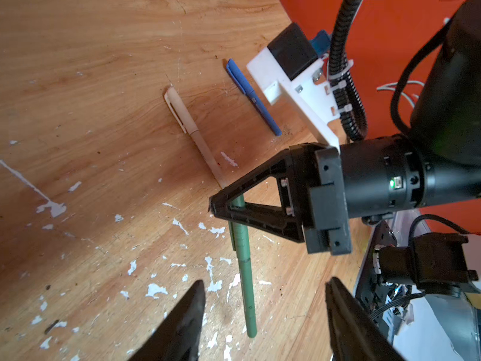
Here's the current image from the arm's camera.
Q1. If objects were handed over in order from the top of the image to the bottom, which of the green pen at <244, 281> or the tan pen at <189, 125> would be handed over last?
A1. the green pen

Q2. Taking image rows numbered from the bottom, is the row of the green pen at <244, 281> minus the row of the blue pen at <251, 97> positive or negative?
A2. negative

